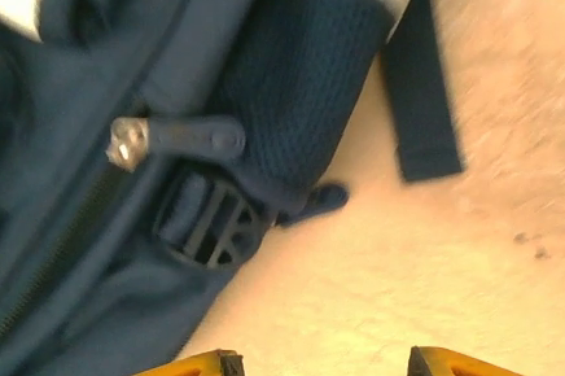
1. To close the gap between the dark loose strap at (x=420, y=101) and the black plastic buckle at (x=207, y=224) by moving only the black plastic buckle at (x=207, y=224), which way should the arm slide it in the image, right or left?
Right.
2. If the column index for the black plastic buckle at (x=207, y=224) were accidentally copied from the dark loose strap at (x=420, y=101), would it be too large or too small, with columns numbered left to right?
Too large.
